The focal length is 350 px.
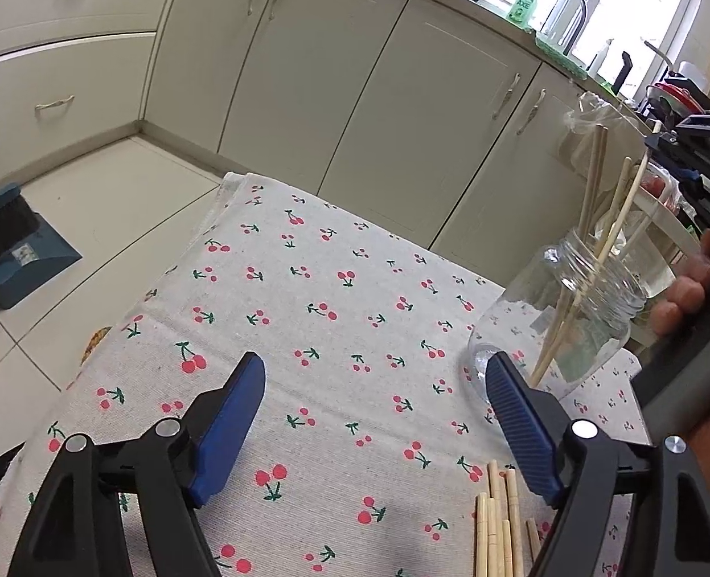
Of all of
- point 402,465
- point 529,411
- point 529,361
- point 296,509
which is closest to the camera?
point 529,411

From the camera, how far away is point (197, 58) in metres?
0.85

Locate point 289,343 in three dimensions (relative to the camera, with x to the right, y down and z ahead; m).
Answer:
(-0.036, 0.031, 0.191)

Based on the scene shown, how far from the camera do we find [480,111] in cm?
77.8

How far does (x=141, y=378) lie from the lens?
136 mm

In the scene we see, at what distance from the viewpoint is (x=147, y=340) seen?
150 mm

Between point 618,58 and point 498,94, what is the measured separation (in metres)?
0.93

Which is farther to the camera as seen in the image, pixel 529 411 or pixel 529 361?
pixel 529 361

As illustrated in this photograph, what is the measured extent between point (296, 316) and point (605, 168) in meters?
0.83

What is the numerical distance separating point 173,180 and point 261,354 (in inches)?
40.11

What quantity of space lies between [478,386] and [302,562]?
6.41 inches

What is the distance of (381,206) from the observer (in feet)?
3.34

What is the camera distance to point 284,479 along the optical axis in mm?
135

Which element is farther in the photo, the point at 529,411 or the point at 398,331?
the point at 398,331

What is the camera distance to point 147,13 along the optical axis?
699mm

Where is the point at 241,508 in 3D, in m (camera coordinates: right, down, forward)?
(-0.047, 0.090, 0.117)

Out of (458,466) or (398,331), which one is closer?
(458,466)

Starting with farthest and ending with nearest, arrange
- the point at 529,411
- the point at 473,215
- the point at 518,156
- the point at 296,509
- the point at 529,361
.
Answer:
the point at 473,215, the point at 518,156, the point at 529,361, the point at 296,509, the point at 529,411

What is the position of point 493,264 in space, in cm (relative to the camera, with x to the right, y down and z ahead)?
(42.4, -7.0, 102.0)

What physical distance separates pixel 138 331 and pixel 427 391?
168 millimetres

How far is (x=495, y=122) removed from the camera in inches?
30.81

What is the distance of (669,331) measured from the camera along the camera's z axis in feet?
0.36

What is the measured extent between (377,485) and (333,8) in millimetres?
996
